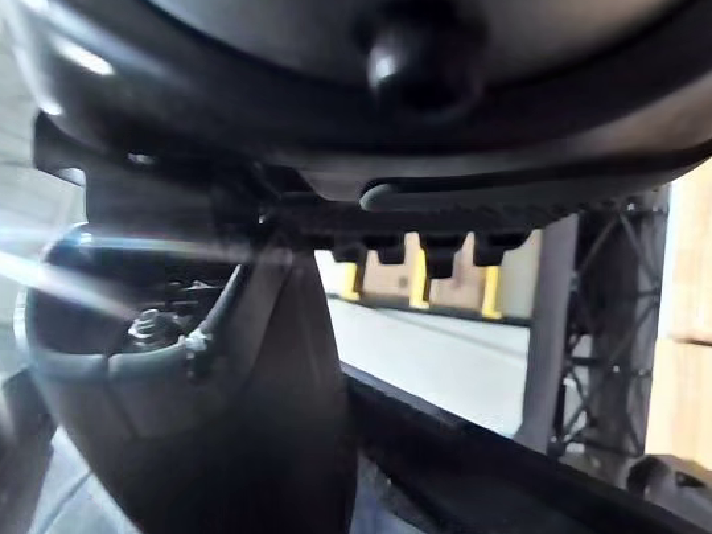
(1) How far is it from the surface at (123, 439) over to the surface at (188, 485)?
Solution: ~1.5cm
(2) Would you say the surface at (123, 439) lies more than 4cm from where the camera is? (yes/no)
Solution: yes
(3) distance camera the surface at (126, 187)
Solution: ~6.7cm
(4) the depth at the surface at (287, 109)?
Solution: ~5.3cm
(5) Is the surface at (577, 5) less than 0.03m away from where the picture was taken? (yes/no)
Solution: no
